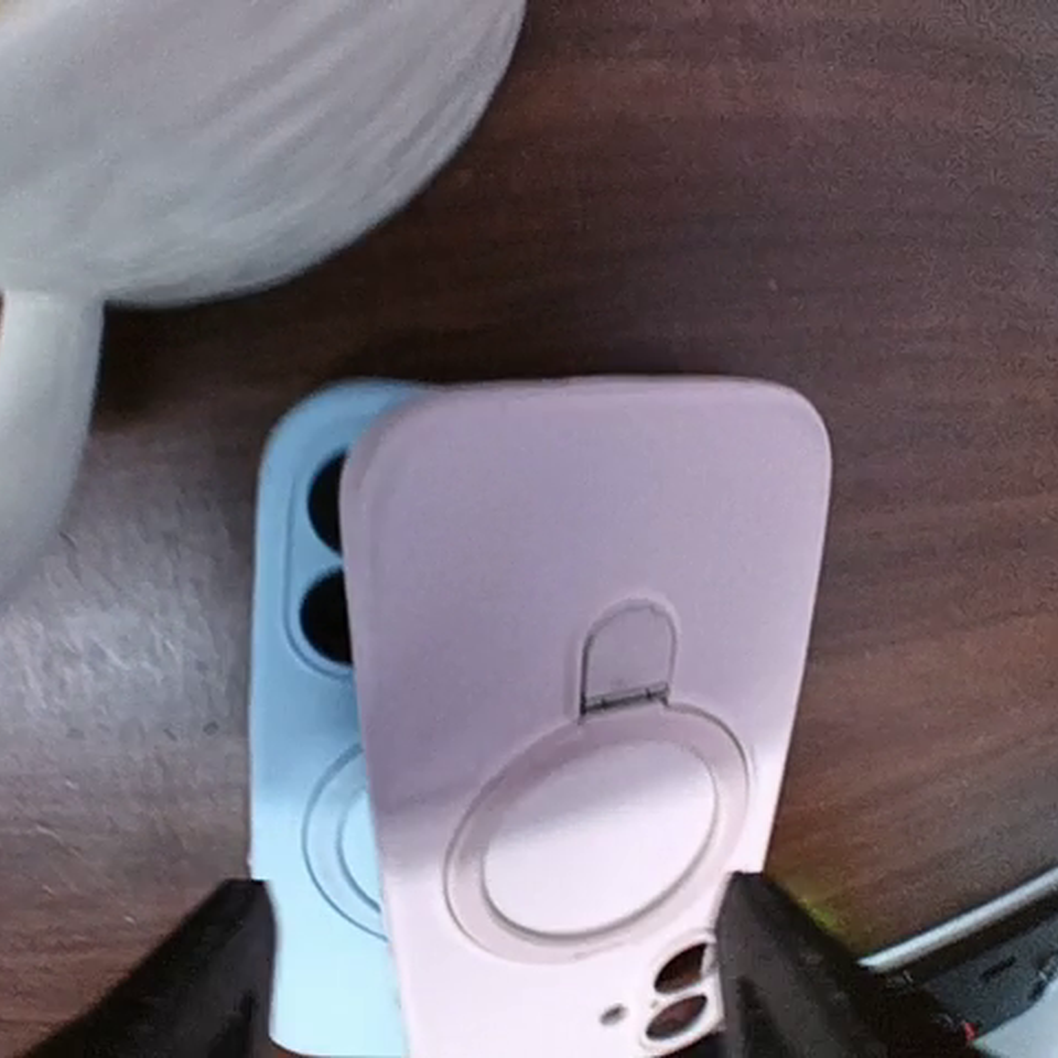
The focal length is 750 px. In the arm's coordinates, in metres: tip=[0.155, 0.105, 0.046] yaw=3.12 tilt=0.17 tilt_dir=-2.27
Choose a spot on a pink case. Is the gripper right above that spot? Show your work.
Pink case: pixel (583, 560)
Where the gripper would land: (480, 833)
Gap right in the image ≈ 0.016 m
Gap up in the image ≈ 0.044 m
Image right, in the arm's axes = (cos(yaw), sin(yaw)) = (cos(3.12), sin(3.12)) = (-1.000, 0.022)
Image up, in the arm's axes = (-sin(yaw), cos(yaw)) = (-0.022, -1.000)
Move = gap right · image right + gap up · image up = 0.016 · (-1.000, 0.022) + 0.044 · (-0.022, -1.000) = (-0.017, -0.044) m
Goal = tip + move = (0.155, 0.105) + (-0.017, -0.044) = (0.138, 0.061) m
Length of the move = √((-0.017)² + (-0.044)²) = 0.047 m
Lined up (within 0.02 m)? 0.047 ≥ 0.02, so no
